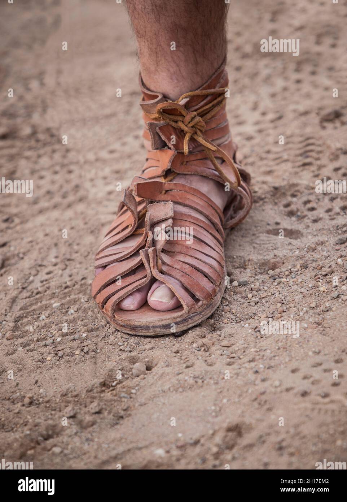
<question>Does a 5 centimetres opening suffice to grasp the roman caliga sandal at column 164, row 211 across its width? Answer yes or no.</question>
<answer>No.</answer>
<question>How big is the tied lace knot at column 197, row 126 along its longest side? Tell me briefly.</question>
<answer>Around 8.9 centimetres long.</answer>
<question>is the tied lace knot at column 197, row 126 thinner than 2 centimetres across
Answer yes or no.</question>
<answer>No.</answer>
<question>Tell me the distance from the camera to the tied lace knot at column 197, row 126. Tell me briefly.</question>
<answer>It's 61.7 centimetres away.</answer>
